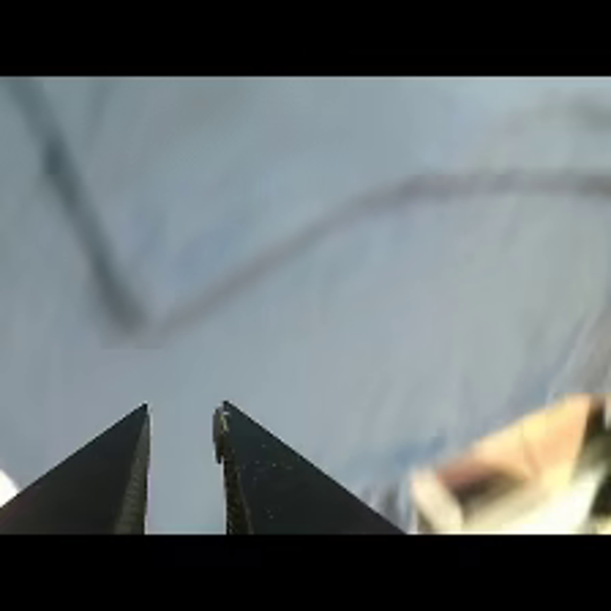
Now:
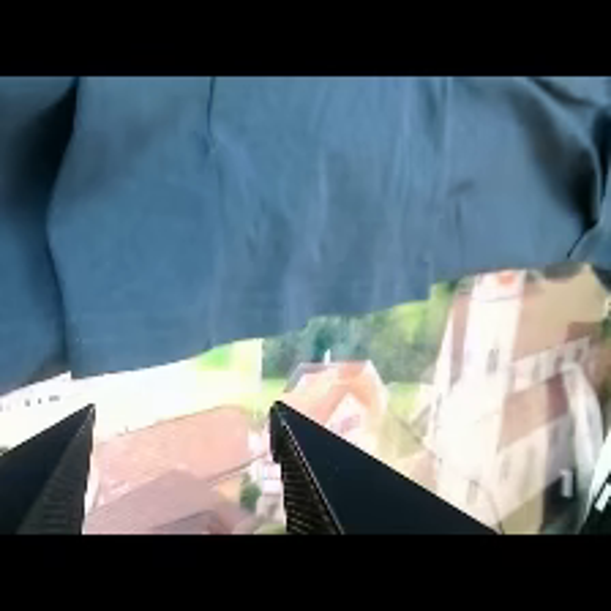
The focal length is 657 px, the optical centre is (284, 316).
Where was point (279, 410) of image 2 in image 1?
on the gripper
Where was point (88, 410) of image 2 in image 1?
on the gripper
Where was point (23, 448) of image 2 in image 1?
on the gripper
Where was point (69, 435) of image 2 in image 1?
on the gripper
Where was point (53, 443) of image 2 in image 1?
on the gripper
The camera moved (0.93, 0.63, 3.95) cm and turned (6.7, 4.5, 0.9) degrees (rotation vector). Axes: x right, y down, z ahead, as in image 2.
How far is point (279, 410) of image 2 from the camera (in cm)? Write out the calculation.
In image 1: it moves with the camera, so can't triangulate
Depth ≈ 15.8 cm
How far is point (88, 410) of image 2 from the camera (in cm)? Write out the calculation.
In image 1: it moves with the camera, so can't triangulate
Depth ≈ 15.3 cm
